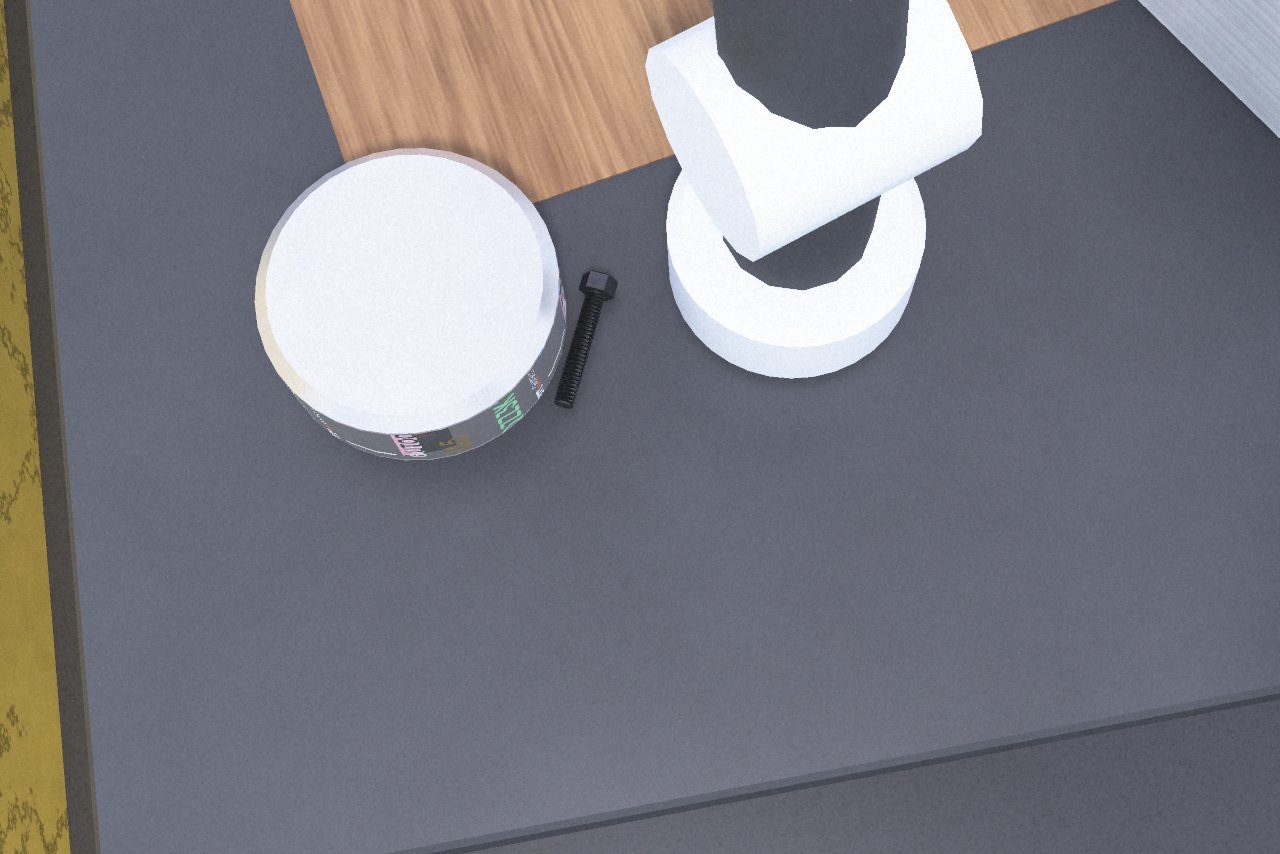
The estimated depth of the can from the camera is forty-six centimetres.
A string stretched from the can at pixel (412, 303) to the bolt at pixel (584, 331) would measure five centimetres.
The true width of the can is eight centimetres.
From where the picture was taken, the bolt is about forty-eight centimetres away.
